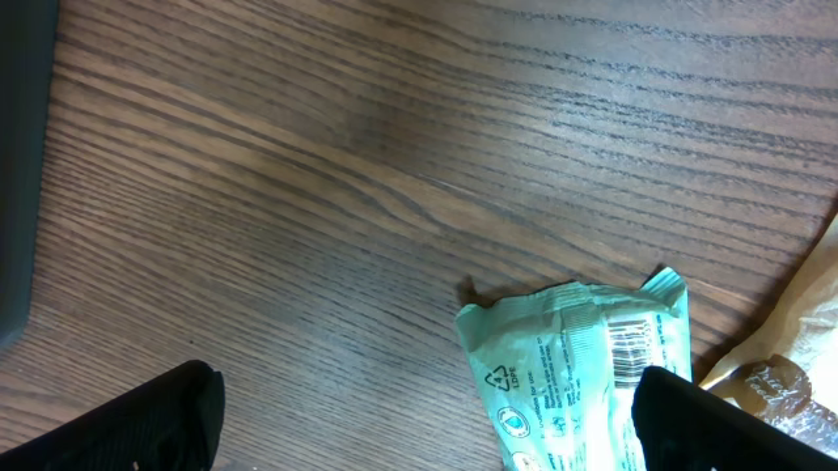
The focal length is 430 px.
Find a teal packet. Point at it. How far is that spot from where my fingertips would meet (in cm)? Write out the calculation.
Where the fingertips would meet: at (415, 386), depth ≈ 9.5 cm
Teal packet: at (563, 344), depth ≈ 14.6 cm
Forward = object depth − fingertip depth = 14.6 − 9.5 = 5.1 cm
Right of the fingertips ≈ 5.0 cm
Down from the fingertips ≈ 0.4 cm
Distance = √(forward² + right² + down²) = √(5.1² + 5.0² + 0.4²) = 7.2 cm
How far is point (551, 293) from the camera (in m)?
0.160
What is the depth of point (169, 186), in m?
0.169
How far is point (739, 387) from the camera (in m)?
0.149
